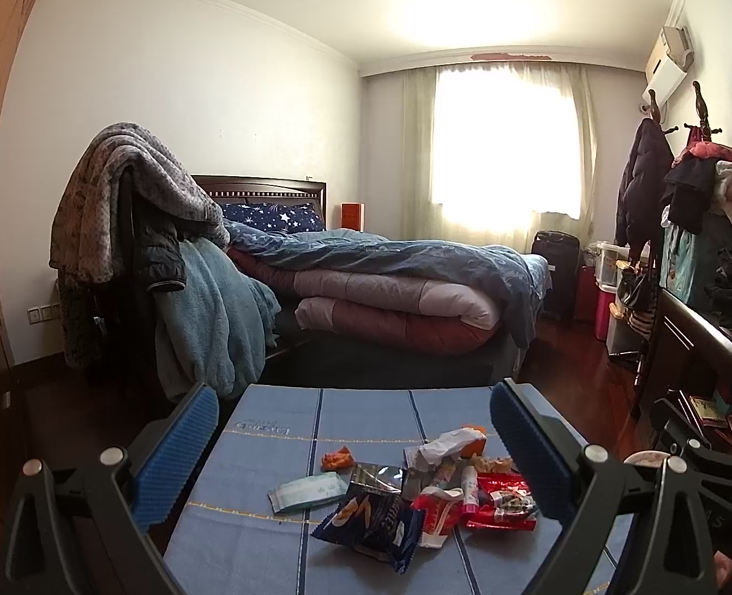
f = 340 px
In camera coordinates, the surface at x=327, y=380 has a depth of 94 centimetres.
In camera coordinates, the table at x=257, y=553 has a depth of 26 centimetres.
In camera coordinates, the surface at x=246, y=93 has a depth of 222 centimetres.
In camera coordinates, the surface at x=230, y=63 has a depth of 199 centimetres.
